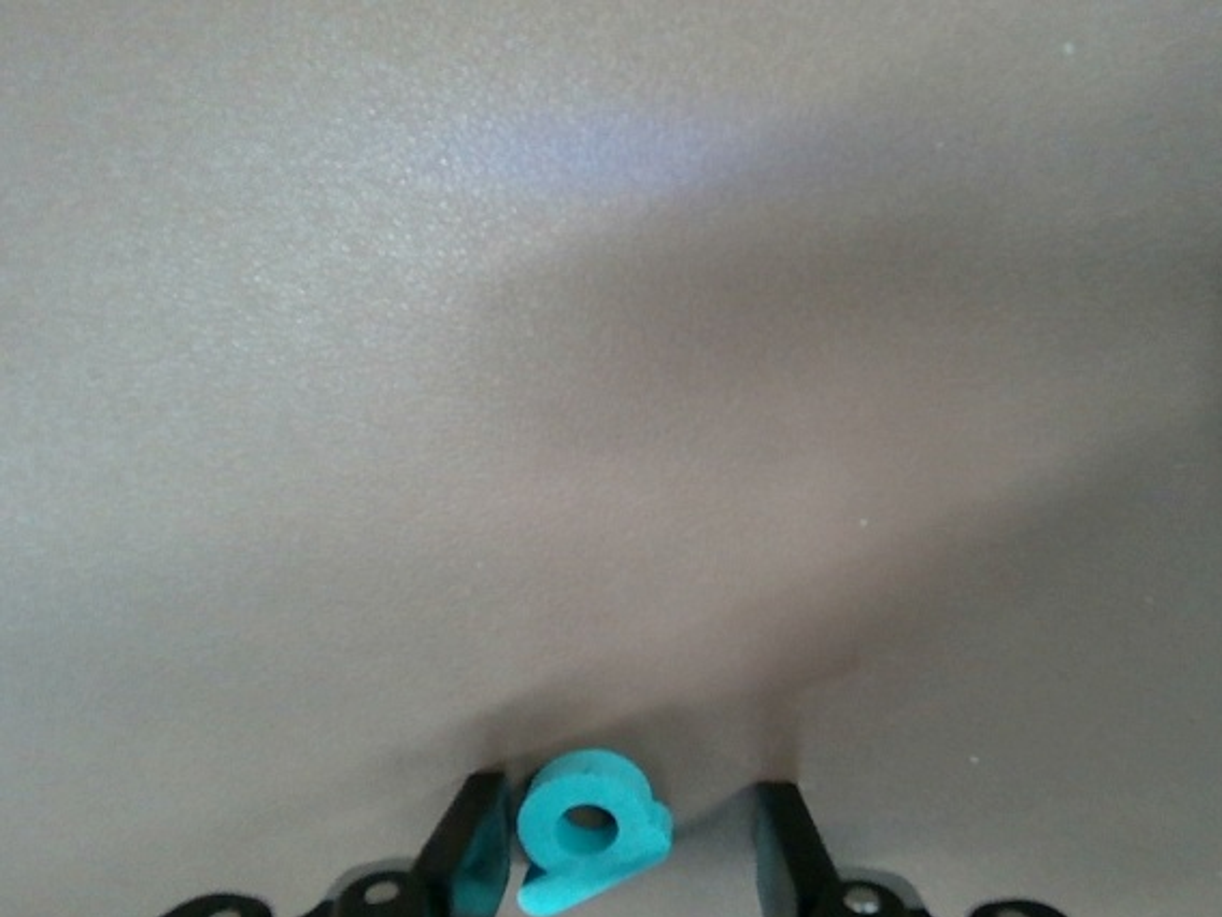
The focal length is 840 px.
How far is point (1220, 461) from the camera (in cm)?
13.1
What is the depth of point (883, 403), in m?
0.13
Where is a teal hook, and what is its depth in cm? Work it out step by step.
Pixel: (594, 827)
Opposite edges: (548, 765), (609, 887)
Apparent span = √((609 - 548)² + (887 - 765)²) = 136 px
True span ≈ 2.5 cm
Distance = focal length × true span / apparent span = 840 × 2.5 / 136 = 15.4 cm
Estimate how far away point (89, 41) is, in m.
0.12
